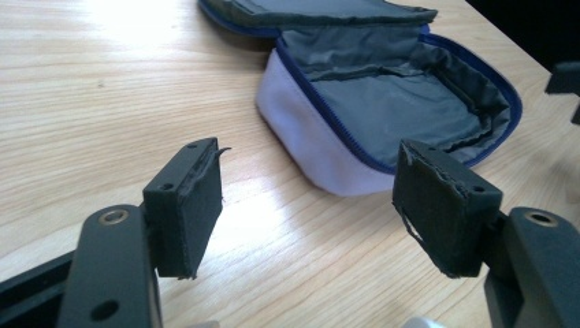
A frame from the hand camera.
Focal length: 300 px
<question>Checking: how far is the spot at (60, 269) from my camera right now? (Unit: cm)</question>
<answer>That's 6.2 cm.</answer>
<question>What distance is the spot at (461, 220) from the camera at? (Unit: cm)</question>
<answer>Looks like 6.6 cm.</answer>
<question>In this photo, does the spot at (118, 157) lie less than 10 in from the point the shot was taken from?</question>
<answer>yes</answer>
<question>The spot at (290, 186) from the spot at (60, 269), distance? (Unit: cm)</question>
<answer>Somewhere around 12.3 cm.</answer>
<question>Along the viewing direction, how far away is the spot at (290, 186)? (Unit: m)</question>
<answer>Somewhere near 0.175 m.</answer>
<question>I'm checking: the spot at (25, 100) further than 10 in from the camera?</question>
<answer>no</answer>
